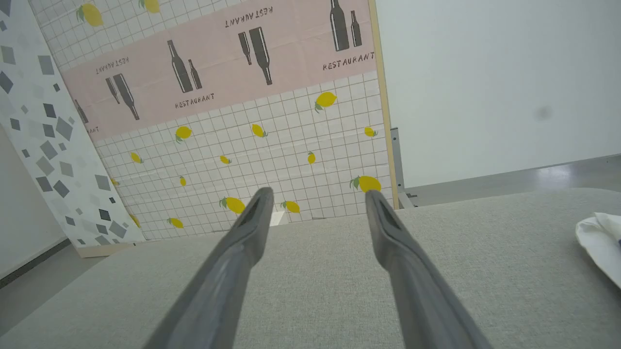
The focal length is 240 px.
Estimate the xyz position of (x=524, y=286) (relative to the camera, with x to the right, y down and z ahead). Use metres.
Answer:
(0.223, 0.117, 0.240)

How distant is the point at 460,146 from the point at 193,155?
3.722 ft

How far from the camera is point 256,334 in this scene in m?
0.257

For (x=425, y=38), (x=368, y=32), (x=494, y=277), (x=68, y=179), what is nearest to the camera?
(x=494, y=277)

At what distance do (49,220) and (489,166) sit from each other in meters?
2.654

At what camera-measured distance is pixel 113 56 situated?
35.33 inches

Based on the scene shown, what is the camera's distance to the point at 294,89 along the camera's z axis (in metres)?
0.856

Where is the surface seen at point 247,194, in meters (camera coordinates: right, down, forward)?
(-0.277, 0.091, 1.044)

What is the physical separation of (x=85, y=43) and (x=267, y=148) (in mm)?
829

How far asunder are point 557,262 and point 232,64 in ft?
3.142

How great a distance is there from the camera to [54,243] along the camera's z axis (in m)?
1.576

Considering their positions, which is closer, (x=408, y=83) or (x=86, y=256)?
(x=408, y=83)

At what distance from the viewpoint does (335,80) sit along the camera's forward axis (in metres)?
0.823

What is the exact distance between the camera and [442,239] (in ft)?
1.113

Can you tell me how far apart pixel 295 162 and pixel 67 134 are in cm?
108.4

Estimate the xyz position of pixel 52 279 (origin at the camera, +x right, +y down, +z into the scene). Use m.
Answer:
(-1.457, 0.595, 1.262)

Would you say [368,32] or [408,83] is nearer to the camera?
[368,32]

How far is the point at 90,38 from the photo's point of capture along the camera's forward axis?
880 mm

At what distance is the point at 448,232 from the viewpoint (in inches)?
13.76

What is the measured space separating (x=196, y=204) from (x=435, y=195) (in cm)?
110.8

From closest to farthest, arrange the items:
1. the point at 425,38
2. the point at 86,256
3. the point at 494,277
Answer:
1. the point at 494,277
2. the point at 425,38
3. the point at 86,256

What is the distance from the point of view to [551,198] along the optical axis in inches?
15.04

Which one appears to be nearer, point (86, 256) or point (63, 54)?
point (63, 54)
